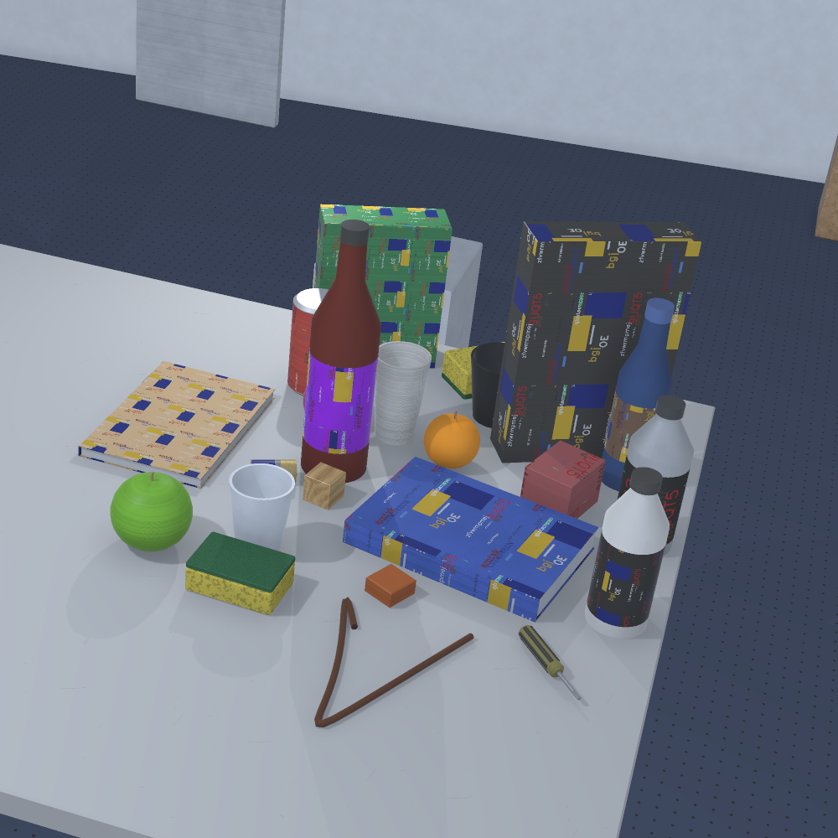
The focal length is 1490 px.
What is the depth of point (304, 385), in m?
1.83
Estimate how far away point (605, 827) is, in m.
1.28
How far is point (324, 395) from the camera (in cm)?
163.2
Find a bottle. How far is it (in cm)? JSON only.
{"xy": [343, 364], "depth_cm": 160.7}
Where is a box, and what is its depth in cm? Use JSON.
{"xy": [582, 326], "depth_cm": 168.4}
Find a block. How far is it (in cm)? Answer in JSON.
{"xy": [323, 486], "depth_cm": 162.8}
